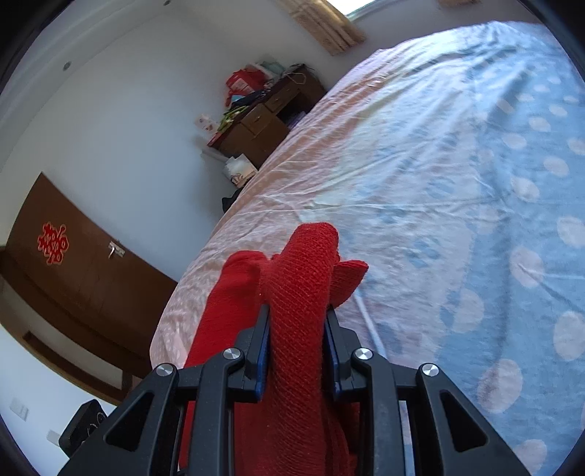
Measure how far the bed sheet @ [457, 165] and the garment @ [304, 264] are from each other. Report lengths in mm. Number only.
165
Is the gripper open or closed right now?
It is closed around a piece of red cloth.
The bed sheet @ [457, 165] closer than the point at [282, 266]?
No.
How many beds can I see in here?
One bed
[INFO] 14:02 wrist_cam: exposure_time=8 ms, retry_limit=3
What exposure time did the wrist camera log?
The logged exposure time was 8 ms.
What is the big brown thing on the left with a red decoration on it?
A door
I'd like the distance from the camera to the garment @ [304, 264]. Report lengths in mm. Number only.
102
